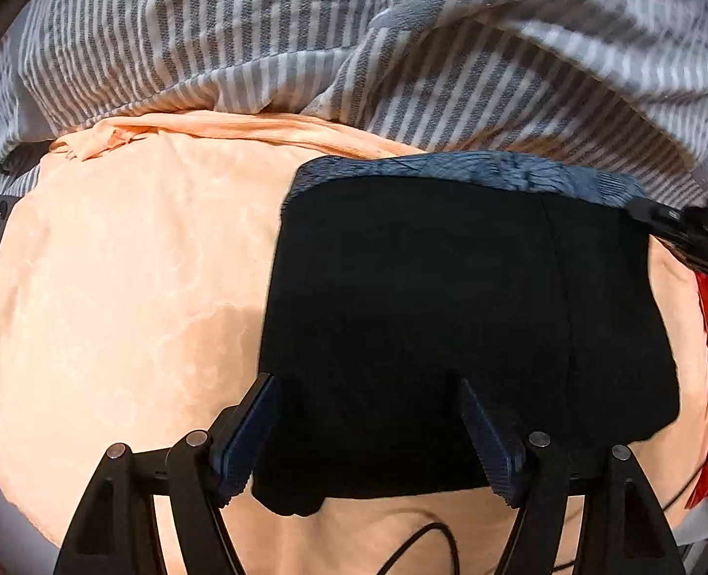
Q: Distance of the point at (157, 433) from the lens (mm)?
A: 166 millimetres
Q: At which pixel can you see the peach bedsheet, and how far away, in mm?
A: (121, 282), 190 millimetres
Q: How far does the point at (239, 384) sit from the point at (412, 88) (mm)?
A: 244 millimetres
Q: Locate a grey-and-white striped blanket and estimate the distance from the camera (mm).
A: (366, 51), 165 millimetres
